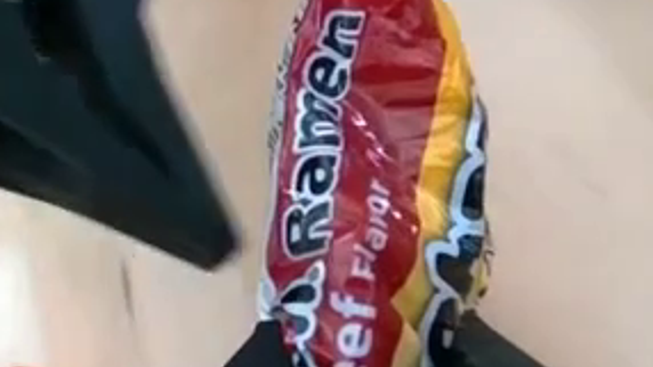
[request] Depth ordering question: the spot at pixel x=204, y=204 in front of the spot at pixel x=252, y=261 relative to the camera?
[reply] yes
[request] Depth ordering question: the spot at pixel x=142, y=331 in front of the spot at pixel x=368, y=30 relative to the camera?
[reply] no
[request] Depth ordering question: the spot at pixel x=357, y=295 in front of the spot at pixel x=186, y=17 relative to the camera?
[reply] yes
[request] Camera distance of the spot at pixel x=99, y=30?
[reply] 16.0cm
[request] Kindly provide the distance between the spot at pixel x=186, y=17 and the spot at pixel x=204, y=204.
[reply] 20.0cm
[request] The spot at pixel x=99, y=30 and the spot at pixel x=252, y=261: distance?
[reply] 12.7cm
